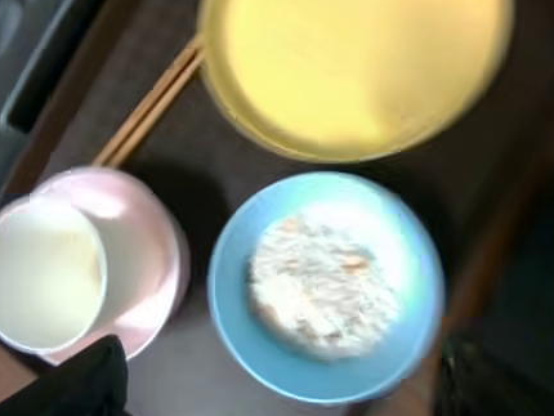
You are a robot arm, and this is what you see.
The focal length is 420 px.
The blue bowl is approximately 13cm in width.
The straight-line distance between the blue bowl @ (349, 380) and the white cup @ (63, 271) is 18cm.
